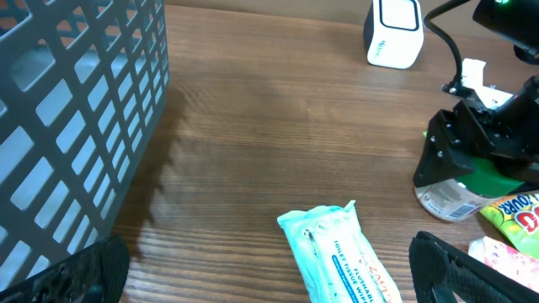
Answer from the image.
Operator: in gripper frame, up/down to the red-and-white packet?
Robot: down by 138 millimetres
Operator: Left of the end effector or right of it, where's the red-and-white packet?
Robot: right
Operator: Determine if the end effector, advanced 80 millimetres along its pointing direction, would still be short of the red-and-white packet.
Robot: yes
